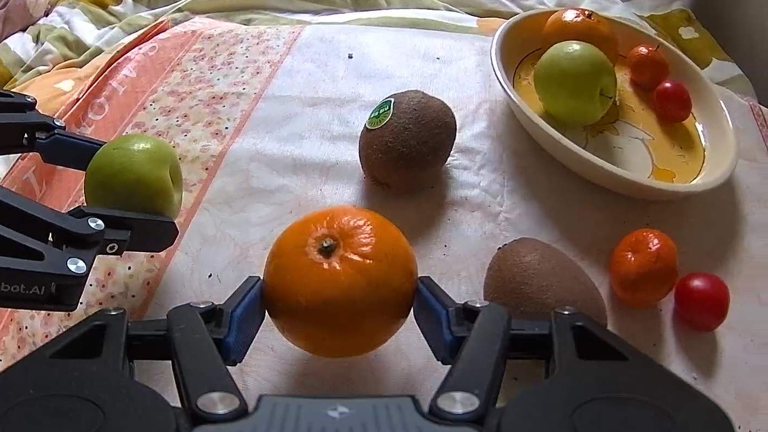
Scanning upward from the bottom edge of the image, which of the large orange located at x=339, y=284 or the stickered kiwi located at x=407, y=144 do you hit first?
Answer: the large orange
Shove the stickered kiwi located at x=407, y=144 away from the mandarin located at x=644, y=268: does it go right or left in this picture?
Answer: left
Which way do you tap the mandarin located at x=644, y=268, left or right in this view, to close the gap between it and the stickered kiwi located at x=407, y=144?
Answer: left
